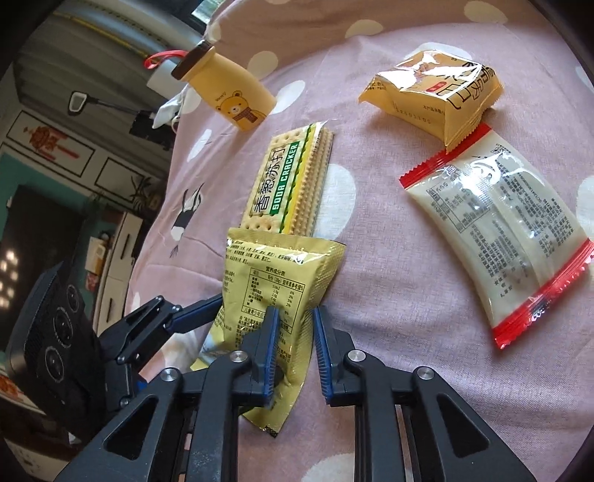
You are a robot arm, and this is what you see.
Query: How far is point (330, 183) located from point (115, 170) in centimetres? A rough figure will do. Spell it out.
Result: two hundred forty centimetres
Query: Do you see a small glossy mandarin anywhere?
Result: nope
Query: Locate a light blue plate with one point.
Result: not in this picture
Query: distance from camera to point (352, 306) in centimetres? A rough figure will do. Spell it out.
Result: eleven centimetres
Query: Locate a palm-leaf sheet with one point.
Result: not in view
